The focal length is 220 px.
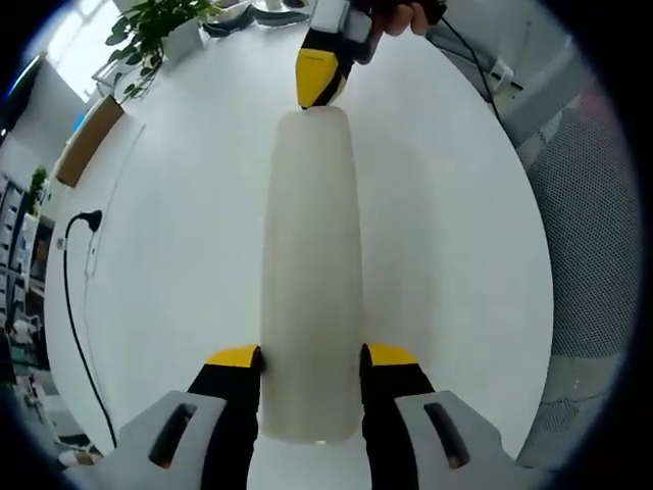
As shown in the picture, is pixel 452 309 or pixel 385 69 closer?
pixel 452 309

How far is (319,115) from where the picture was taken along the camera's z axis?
127 millimetres

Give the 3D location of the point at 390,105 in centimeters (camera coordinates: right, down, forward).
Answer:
(7.5, -14.8, 18.2)

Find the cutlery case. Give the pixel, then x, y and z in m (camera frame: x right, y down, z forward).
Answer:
(311, 276), at (-0.004, 0.014, 0.103)

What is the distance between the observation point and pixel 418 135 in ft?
0.549

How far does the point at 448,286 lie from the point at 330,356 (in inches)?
3.79

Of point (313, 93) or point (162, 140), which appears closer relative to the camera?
point (313, 93)

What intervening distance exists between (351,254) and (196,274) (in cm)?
12.9

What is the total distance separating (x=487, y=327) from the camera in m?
0.117

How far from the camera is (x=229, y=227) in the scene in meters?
0.165

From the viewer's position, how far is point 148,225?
0.183m

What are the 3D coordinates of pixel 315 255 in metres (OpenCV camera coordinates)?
(-0.002, 0.004, 0.106)

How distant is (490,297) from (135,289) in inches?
12.90

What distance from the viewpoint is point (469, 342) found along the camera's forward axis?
0.116m

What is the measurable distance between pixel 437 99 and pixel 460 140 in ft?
0.229

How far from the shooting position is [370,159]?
16.5cm

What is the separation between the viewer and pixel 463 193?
147 millimetres

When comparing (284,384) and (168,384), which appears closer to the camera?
(284,384)
